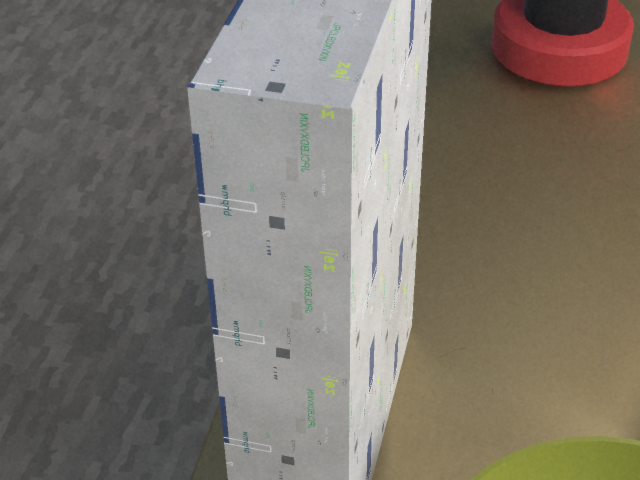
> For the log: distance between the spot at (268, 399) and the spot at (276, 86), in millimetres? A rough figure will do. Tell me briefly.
Close to 165 mm.
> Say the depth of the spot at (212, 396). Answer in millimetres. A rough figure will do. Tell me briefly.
That's 1906 mm.
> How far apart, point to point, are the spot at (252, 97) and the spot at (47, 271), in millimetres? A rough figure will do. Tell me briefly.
Straight line: 1789 mm.
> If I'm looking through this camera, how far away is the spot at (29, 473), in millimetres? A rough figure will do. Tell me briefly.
1794 mm, roughly.
